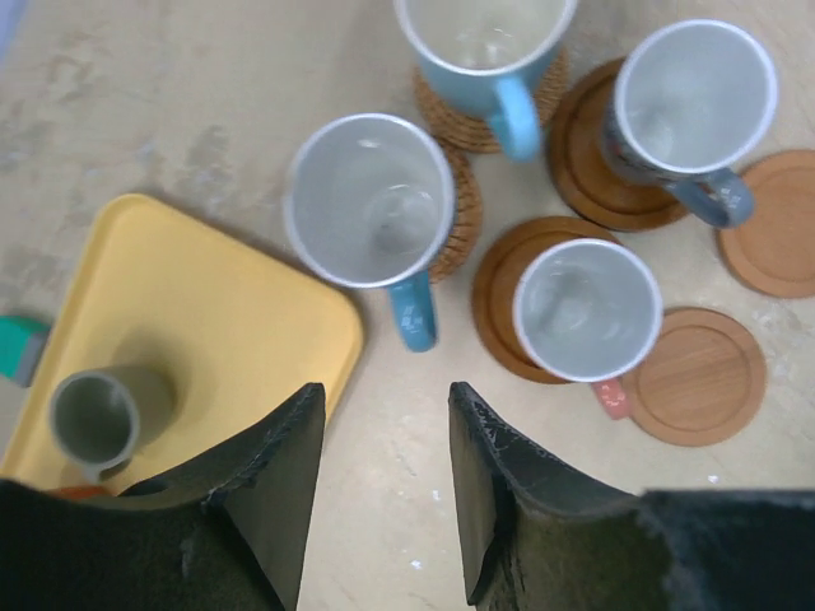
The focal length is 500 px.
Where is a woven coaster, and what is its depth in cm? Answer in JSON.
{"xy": [465, 232], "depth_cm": 33.2}
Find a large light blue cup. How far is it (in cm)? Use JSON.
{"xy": [488, 51], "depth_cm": 31.5}
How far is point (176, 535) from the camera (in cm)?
5.2
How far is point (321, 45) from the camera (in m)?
0.343
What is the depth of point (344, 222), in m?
0.293
